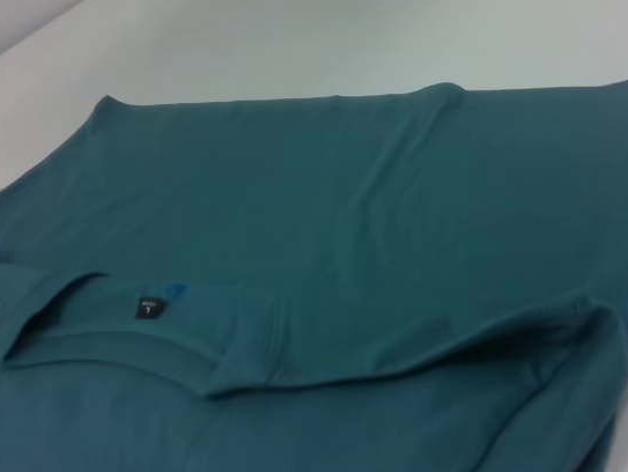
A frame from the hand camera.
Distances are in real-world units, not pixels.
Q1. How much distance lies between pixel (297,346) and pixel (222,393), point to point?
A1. 1.8 inches

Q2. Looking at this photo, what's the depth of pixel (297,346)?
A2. 15.0 inches

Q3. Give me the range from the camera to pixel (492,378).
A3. 12.8 inches

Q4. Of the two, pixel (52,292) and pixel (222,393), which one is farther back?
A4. pixel (52,292)

